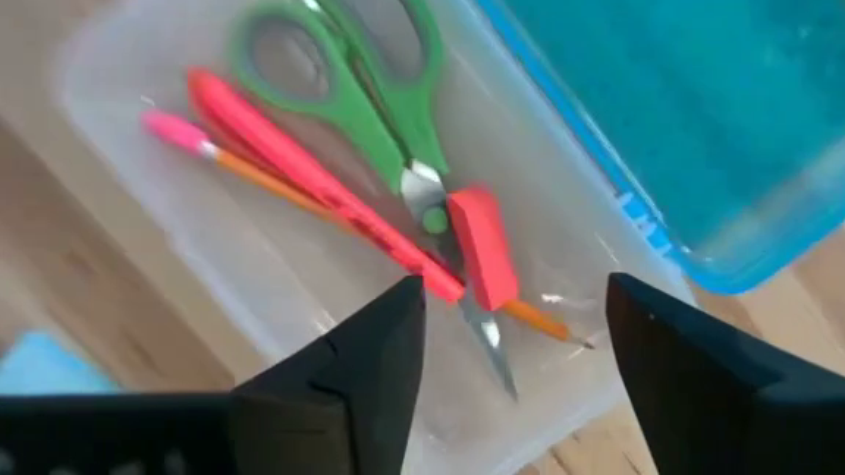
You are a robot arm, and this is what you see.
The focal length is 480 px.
- Quick check: is the hand left or right of the red pen at (x=294, y=153) in the frame?
A: left B: right
- B
- Looking at this photo, which direction (right or left) should the gripper shift to line up with the orange pencil at (x=241, y=167)?
A: left B: right
- A
- So the gripper's too close to the red pen at (x=294, y=153) — which way should it move in the image, up or down?
A: up B: down
- B
